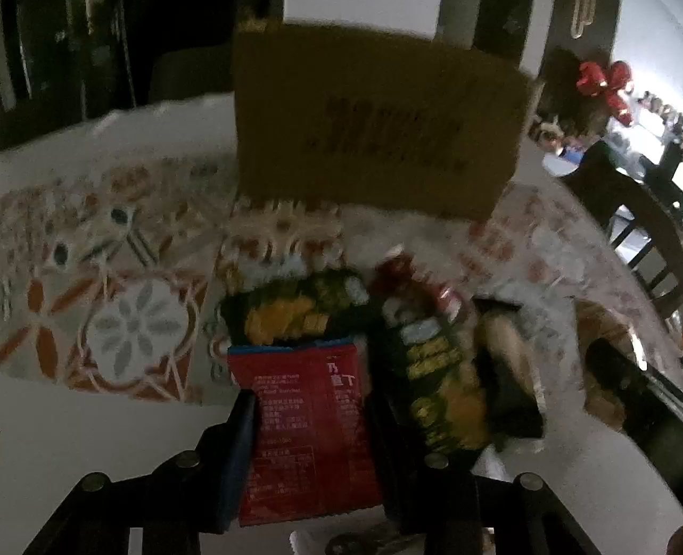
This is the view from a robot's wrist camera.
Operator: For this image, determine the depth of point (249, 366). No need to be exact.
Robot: 11cm
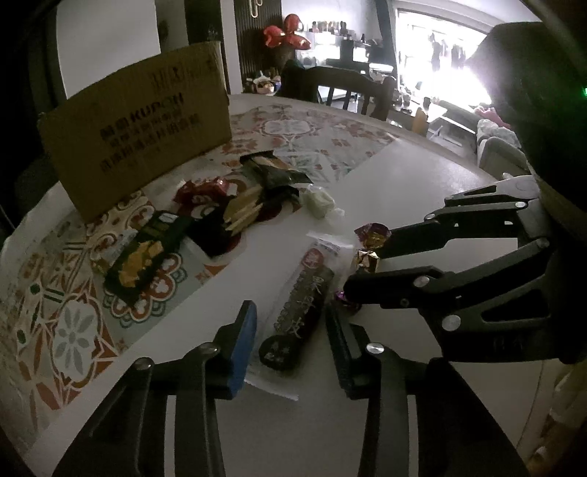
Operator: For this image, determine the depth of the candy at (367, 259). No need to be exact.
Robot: 13cm
